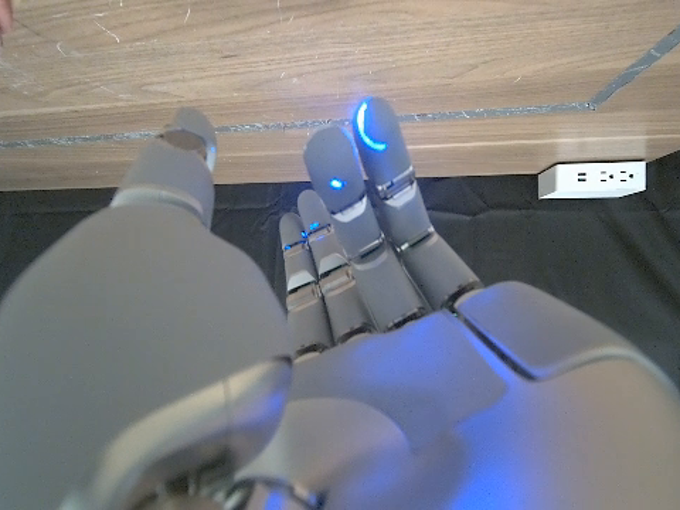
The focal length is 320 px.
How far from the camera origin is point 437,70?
283 millimetres

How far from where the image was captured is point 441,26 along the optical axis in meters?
0.232

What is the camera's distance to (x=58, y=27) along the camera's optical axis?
0.245 m

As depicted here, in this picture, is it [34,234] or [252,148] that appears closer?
[252,148]

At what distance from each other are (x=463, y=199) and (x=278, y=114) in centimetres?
39.6

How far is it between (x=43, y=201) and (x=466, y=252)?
3.188ft

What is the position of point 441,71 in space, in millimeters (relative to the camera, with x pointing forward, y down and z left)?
(284, -151, -91)

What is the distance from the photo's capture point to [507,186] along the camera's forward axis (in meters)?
0.597

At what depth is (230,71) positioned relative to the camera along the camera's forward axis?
0.959ft

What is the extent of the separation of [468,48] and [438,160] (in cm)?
27.0

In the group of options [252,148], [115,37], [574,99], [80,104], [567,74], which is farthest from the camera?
[252,148]

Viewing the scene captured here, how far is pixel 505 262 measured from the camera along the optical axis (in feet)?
1.932

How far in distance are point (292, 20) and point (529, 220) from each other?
1.763 ft

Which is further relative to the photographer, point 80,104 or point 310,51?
point 80,104

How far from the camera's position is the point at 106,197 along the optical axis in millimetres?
741

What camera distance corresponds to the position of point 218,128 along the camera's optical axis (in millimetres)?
413

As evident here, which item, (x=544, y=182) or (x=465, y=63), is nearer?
(x=465, y=63)

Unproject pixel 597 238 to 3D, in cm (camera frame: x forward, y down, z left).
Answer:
(56.0, -2.7, -46.7)

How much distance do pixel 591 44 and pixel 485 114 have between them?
0.388 ft

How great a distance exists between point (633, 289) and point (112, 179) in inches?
39.67

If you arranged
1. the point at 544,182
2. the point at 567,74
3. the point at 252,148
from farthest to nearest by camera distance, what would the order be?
the point at 544,182 → the point at 252,148 → the point at 567,74

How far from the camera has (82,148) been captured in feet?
1.621

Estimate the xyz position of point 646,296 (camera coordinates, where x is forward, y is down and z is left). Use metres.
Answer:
(0.533, 0.067, -0.534)
